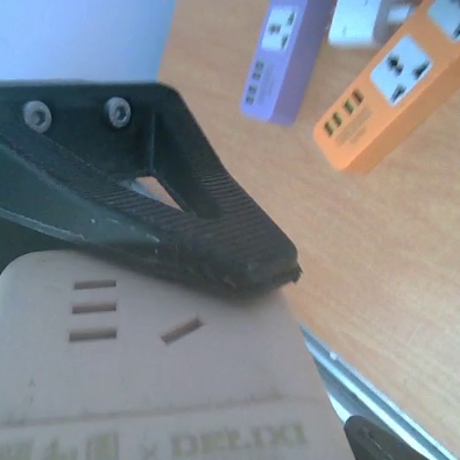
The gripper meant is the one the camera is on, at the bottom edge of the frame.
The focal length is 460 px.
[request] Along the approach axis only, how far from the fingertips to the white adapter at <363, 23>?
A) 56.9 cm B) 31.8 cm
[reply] B
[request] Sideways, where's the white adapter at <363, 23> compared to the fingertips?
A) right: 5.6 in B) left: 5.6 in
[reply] A
